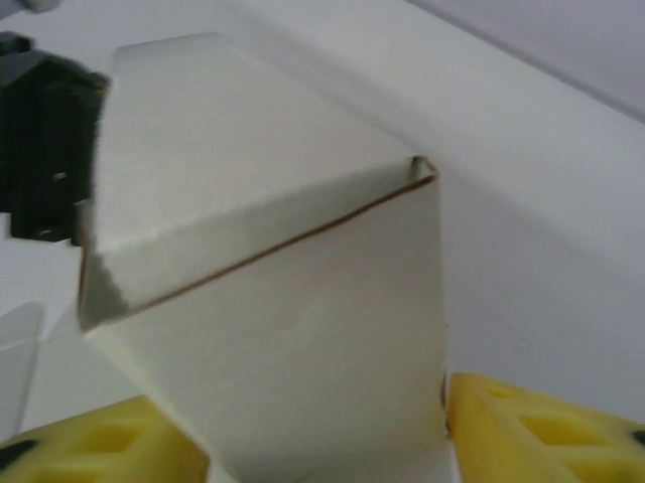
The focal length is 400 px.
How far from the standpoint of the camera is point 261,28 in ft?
1.440

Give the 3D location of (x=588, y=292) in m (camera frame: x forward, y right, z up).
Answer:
(0.296, 0.200, -0.039)

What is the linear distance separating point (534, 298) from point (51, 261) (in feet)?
1.249

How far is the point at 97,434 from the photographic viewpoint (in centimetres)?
7.1

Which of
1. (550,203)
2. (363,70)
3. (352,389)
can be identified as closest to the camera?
(352,389)

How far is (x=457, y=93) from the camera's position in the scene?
39.2 centimetres

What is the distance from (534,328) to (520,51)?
12.88 inches

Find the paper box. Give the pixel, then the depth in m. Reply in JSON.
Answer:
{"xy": [273, 333], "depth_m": 0.059}

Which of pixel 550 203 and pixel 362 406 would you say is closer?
pixel 362 406

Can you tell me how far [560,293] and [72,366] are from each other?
0.360 metres

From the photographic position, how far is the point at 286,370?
6.3 cm

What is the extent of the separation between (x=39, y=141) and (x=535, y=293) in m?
0.313

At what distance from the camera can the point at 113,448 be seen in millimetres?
73

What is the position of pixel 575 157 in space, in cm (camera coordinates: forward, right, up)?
(35.5, 22.9, 7.7)

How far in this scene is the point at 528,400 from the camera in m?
0.075

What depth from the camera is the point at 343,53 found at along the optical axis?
16.51 inches

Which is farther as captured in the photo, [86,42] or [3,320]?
[86,42]

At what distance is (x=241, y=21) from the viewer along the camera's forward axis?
1.458ft
